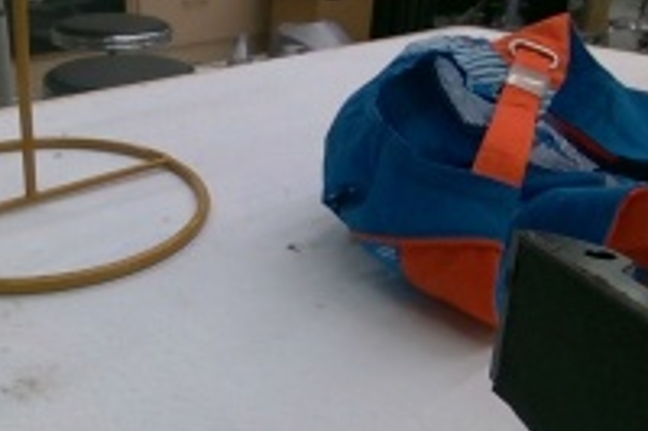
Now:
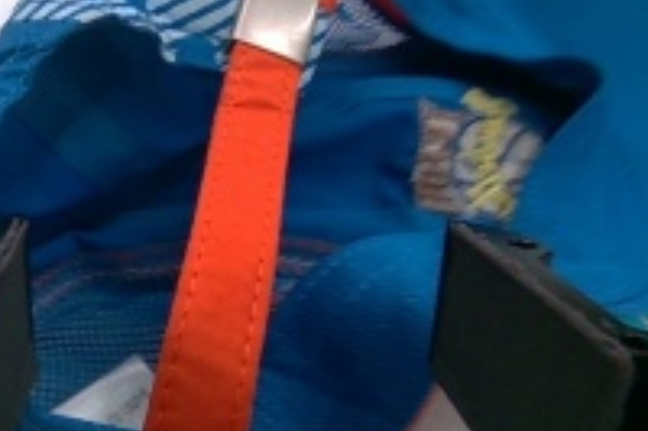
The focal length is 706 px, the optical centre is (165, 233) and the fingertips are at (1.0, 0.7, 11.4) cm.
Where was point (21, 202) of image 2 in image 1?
[377, 157]
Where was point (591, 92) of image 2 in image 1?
out of view
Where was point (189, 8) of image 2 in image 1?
[480, 72]
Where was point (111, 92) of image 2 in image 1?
[431, 108]
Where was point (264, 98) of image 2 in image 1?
[521, 103]
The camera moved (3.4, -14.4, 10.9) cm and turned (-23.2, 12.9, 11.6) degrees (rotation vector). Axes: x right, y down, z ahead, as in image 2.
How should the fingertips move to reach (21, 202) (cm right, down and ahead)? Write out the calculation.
Same point in image 1: (377, 157)
Lens distortion: small
Corrected for the turn = (377, 157) rotated by (23.2, -12.9, -11.6) degrees = (177, -184)
Shift in y = -184 - 202 = -386 px
Pixels from centre = -184 - 233 = -417 px
Depth = (focal length * move down - pixels from centre * move ahead) / shift = (706 * (-14.4) - (-417) * 10.9) / (-386) = (-10166.4 - (-4545.3)) / (-386) = -5621.1 / (-386) = 14.6 cm
Right of the camera = (x - centre x) * depth / focal length = (21 - 165) * 14.6 / 706 = -3.0 cm
Down from the camera = (y - centre y) * depth / focal length = (202 - 233) * 14.6 / 706 = -0.6 cm
From the fingertips = (right, down, depth) - fingertips = (-3.0, -0.6, 14.6) - (1.0, 0.7, 11.4) = (-4.0, -1.3, 3.2) cm
Between the fingers? no
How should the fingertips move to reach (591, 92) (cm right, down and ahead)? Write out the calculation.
Same point in image 1: out of view, so can't triangulate
Depth by eye: about 18.1 cm
Right of the camera = (x - centre x) * depth / focal length = (591 - 165) * 18.1 / 706 = 10.9 cm
Down from the camera = (y - centre y) * depth / focal length = (92 - 233) * 18.1 / 706 = -3.6 cm
From the fingertips = (right, down, depth) - fingertips = (10.9, -3.6, 18.1) - (1.0, 0.7, 11.4) = (9.9, -4.3, 6.7) cm
Between the fingers? no
